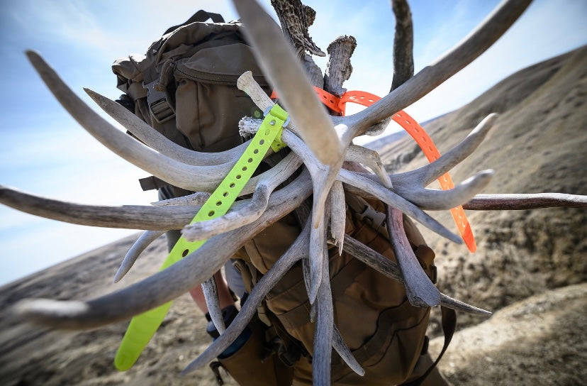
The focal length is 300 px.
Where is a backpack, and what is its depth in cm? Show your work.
Pixel: (193, 83)
Endpoints: (119, 101), (258, 66)
Size in the image = √((258 − 119)² + (101 − 66)²) = 143 px
Actual size ≈ 27.2 cm
Depth = focal length × actual size ÷ size in the image = 300 × 27.2 ÷ 143 = 57.1 cm
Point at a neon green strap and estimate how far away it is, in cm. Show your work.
Pixel: (205, 213)
Endpoints: (116, 366), (282, 108)
Size in the image = √((282 − 116)² + (366 − 108)²) = 307 px
Actual size ≈ 41.9 cm
Depth = focal length × actual size ÷ size in the image = 300 × 41.9 ÷ 307 = 40.9 cm
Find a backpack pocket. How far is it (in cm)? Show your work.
Pixel: (213, 95)
Endpoints: (202, 150), (225, 45)
Size in the image = √((225 − 202)² + (150 − 45)²) = 107 px
Actual size ≈ 20.1 cm
Depth = focal length × actual size ÷ size in the image = 300 × 20.1 ÷ 107 = 56.4 cm
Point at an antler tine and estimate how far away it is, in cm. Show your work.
Pixel: (166, 277)
Endpoints: (30, 320), (310, 192)
Size in the image = √((310 − 30)² + (320 − 192)²) = 308 px
Actual size ≈ 33.5 cm
Depth = focal length × actual size ÷ size in the image = 300 × 33.5 ÷ 308 = 32.6 cm
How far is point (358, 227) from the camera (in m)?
0.60
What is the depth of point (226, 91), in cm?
56.5
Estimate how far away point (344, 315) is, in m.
0.58
